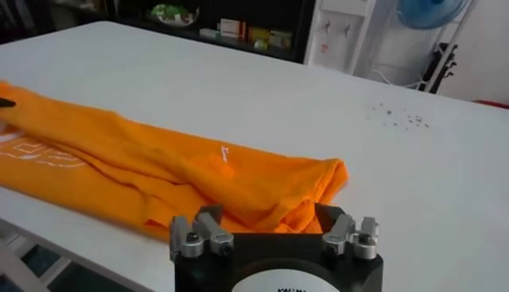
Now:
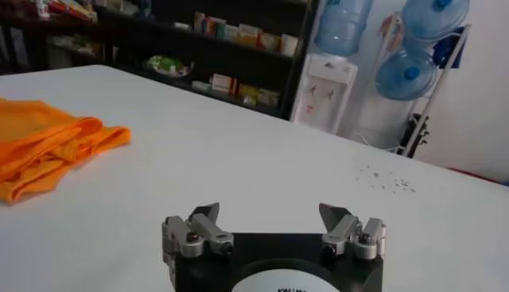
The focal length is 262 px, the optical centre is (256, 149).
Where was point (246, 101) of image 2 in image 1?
[256, 46]
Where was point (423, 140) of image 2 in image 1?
[449, 72]
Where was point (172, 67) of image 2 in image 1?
[177, 15]
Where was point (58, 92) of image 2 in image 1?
[68, 55]
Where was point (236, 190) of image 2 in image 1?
[248, 137]
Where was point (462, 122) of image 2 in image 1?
[497, 48]
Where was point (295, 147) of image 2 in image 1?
[306, 90]
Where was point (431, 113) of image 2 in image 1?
[459, 39]
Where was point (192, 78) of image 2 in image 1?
[199, 26]
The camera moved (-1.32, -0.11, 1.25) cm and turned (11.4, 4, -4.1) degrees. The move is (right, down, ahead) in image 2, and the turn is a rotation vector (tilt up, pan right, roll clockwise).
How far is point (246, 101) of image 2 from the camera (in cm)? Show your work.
Match in image 1: (256, 46)
Lens distortion: small
Without the rotation = (256, 46) rotated by (-11.4, -4, 4.1) degrees = (243, 102)
Disparity in x = 243 − 246 = -3 px, too small to triangulate
Estimated depth ≈ 182.6 cm
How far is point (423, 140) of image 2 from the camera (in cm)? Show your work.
Match in image 1: (449, 72)
Lens distortion: small
Without the rotation = (449, 72) rotated by (-11.4, -4, 4.1) degrees = (420, 140)
Disparity in x = 420 − 423 = -3 px, too small to triangulate
Estimated depth ≈ 174.5 cm
